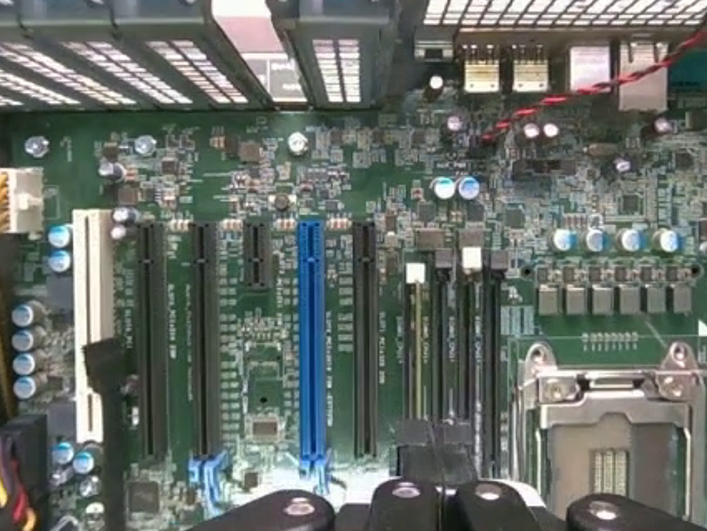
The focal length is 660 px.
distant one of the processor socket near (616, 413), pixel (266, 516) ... The processor socket near (616, 413).
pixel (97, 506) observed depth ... 26.2 cm.
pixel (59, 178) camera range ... 25.4 cm.
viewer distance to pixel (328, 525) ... 10.0 cm.
